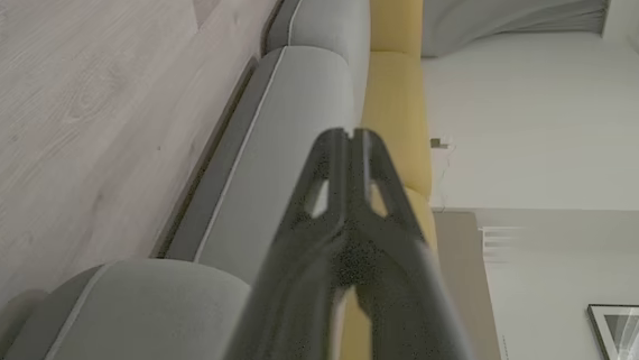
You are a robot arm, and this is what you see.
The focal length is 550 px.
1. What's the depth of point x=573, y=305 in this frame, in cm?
~254.4 centimeters.
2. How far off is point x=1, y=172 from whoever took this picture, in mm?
~745 millimeters.
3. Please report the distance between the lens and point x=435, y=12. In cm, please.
~372.7 centimeters.
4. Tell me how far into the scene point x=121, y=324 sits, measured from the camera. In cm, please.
~70.5 centimeters.
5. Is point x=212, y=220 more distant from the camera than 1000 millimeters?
Yes.
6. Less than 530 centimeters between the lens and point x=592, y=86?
Yes.
